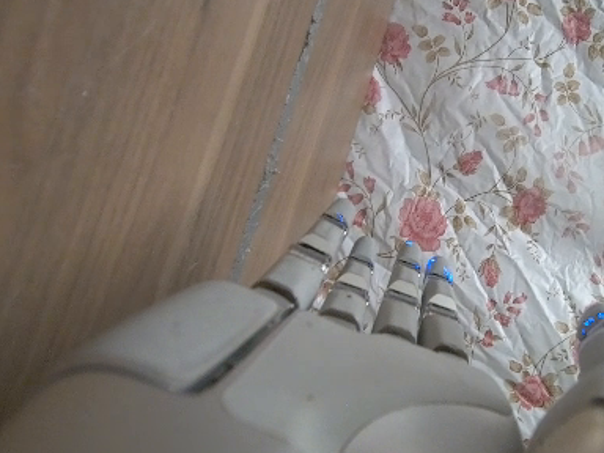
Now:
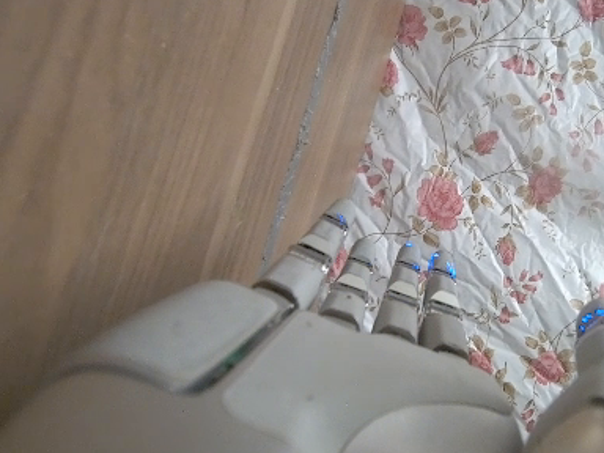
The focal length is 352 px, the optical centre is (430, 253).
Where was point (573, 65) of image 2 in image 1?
[557, 86]
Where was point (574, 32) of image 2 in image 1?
[558, 54]
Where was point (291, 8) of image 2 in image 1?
[253, 38]
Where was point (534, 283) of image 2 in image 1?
[518, 306]
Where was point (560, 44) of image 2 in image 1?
[544, 66]
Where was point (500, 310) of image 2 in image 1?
[484, 333]
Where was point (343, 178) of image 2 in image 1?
[322, 197]
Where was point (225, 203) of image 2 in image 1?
[175, 248]
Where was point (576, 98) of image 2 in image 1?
[560, 119]
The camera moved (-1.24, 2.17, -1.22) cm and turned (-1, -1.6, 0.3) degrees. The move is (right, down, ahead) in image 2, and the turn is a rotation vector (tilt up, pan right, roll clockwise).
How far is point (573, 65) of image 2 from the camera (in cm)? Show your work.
Match in image 1: (557, 86)
Lens distortion: small, but non-square pixels can throw off triangulation
Depth by eye ≈ 57.3 cm
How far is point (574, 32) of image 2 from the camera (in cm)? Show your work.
Match in image 1: (558, 54)
Lens distortion: small, but non-square pixels can throw off triangulation
Depth by eye ≈ 57.1 cm
